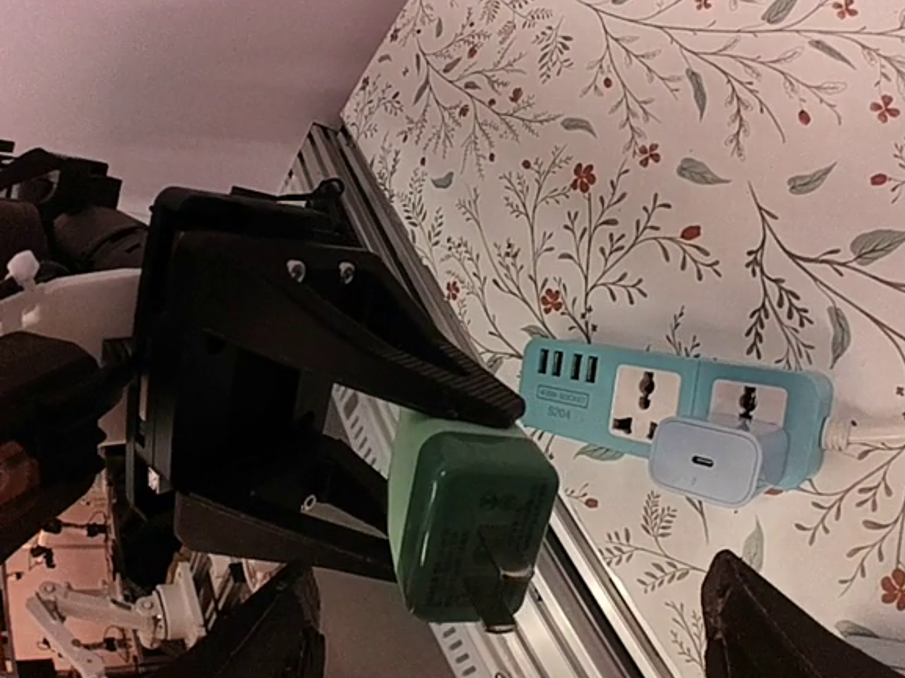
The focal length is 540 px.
For someone standing opposite the camera and facing it, is the light blue charger to their left or right of the teal power strip?
Answer:
Left.
If the light blue charger were moved slightly leftward in the frame, would it get farther from the teal power strip in the image?
Answer:
No.
With a depth crop keeping only points closer than some threshold, which of the light blue charger or the teal power strip could be kept while the other is removed?
Answer:
The light blue charger.
